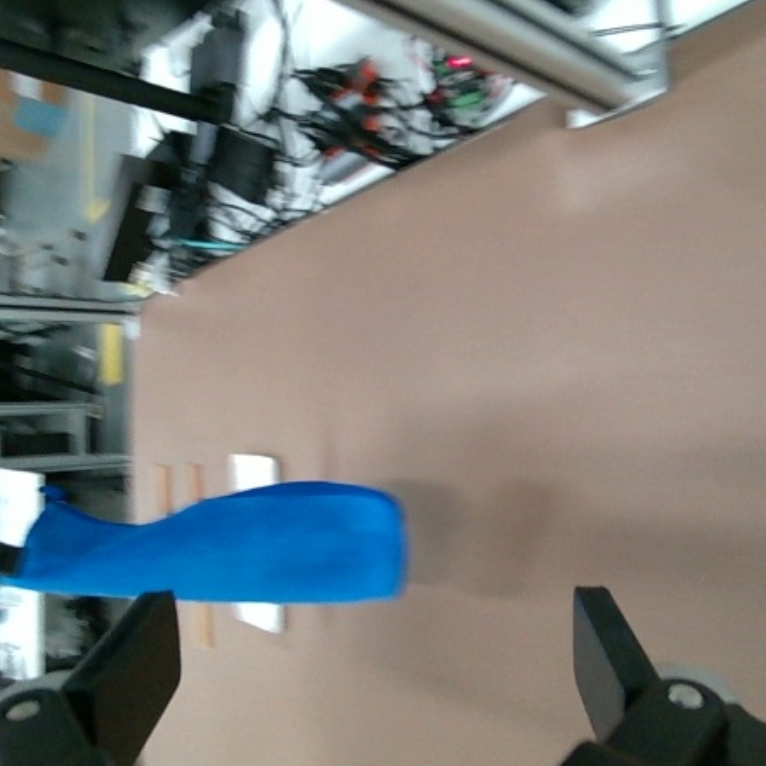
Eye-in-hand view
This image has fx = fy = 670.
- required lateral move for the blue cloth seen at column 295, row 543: left
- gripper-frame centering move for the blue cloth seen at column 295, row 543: 8.3 centimeters left, then 12.5 centimeters down
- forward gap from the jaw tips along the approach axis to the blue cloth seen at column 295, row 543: 34.3 centimeters
